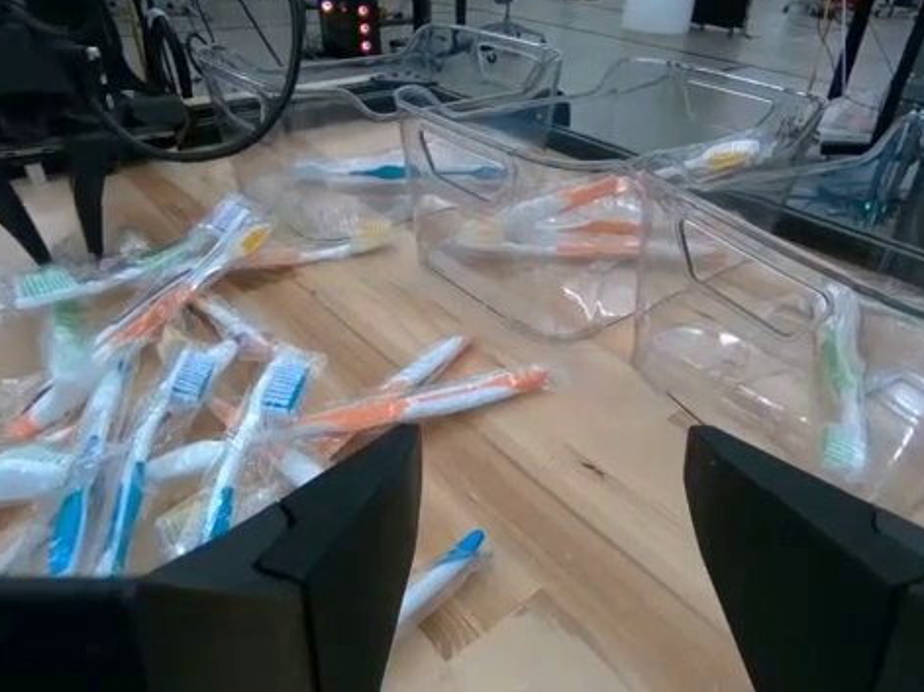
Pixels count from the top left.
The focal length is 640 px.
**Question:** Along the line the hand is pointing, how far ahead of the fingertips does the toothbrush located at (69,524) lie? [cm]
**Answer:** 8.0 cm

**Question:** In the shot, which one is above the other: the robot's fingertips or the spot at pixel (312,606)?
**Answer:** The robot's fingertips

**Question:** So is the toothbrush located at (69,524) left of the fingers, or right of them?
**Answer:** Left

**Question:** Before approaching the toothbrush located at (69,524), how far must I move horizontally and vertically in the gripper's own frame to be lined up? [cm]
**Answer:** 15.2 cm to the left, then 7.5 cm down

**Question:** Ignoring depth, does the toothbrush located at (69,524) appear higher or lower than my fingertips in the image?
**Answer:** Lower

